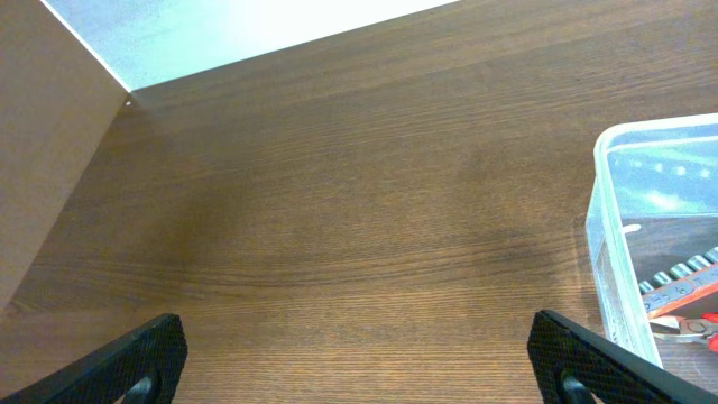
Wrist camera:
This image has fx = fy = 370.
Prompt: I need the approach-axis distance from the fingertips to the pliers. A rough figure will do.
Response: 4 inches

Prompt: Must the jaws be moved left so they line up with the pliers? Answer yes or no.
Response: no

